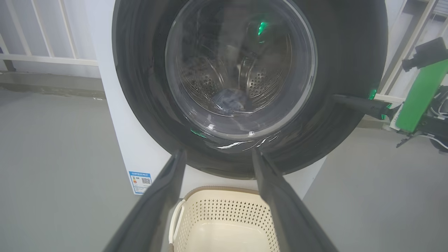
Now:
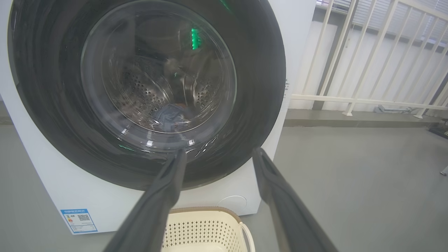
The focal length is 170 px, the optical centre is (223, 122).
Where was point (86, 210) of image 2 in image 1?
[149, 175]
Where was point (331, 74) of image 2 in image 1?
[398, 71]
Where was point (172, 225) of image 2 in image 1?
[219, 201]
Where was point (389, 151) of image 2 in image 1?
out of view
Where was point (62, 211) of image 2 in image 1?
[130, 173]
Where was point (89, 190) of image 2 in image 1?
[154, 159]
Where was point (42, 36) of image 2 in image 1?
[139, 22]
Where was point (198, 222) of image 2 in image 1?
[243, 203]
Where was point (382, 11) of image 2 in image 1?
out of view
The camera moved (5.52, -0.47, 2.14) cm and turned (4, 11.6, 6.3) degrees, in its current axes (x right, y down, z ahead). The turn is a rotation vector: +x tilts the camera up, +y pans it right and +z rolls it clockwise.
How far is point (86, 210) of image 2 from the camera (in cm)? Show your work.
Match in image 1: (149, 175)
Lens distortion: too large to triangulate
Depth ~ 42.3 cm
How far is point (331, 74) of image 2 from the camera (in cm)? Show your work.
Match in image 1: (398, 71)
Lens distortion: too large to triangulate
Depth ~ 131.6 cm
